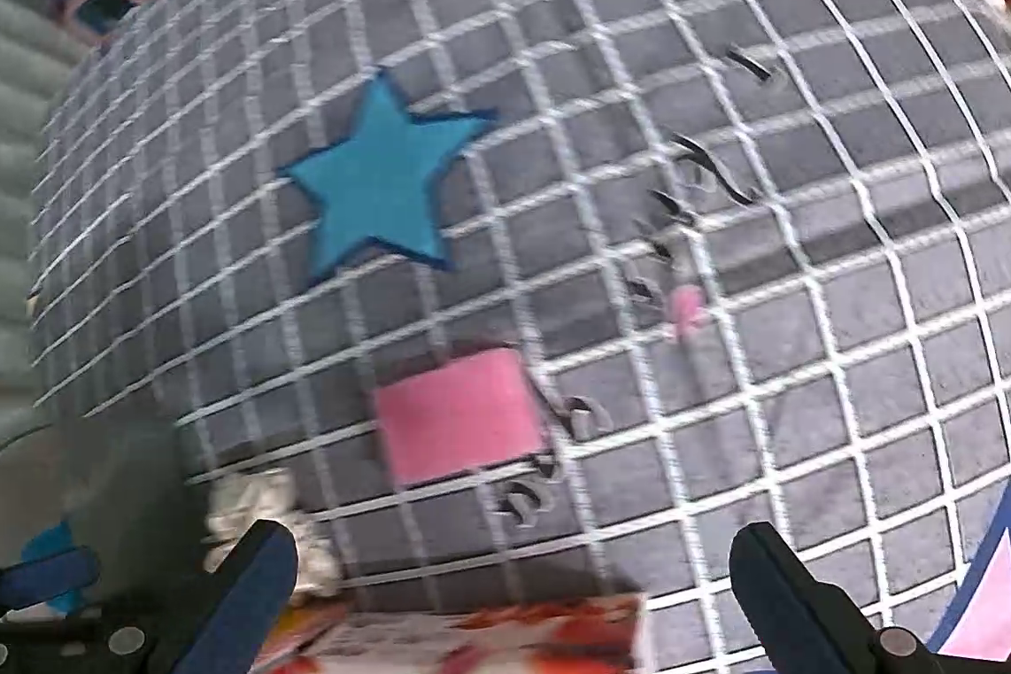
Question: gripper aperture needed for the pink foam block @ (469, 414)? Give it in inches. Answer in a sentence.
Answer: The width of the pink foam block @ (469, 414) is 1.8 in.

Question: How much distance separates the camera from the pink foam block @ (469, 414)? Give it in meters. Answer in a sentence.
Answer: Measured from the camera, the pink foam block @ (469, 414) is 0.227 m away.

